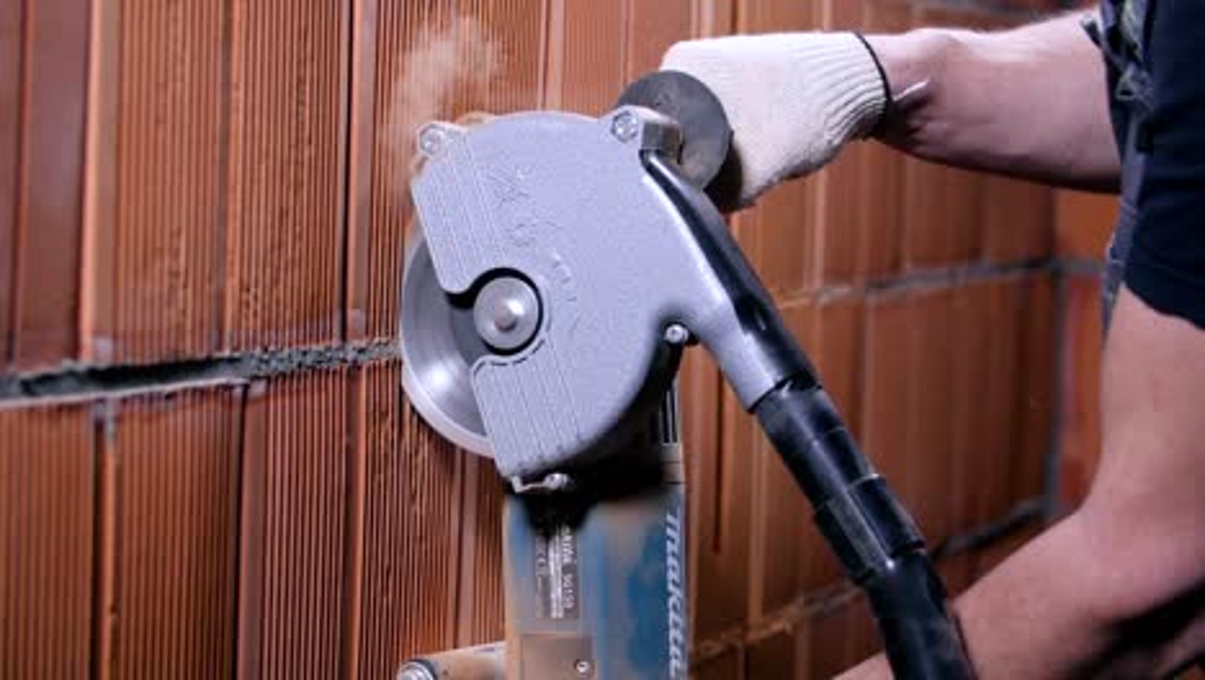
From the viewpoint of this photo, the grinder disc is 42.2 inches away.
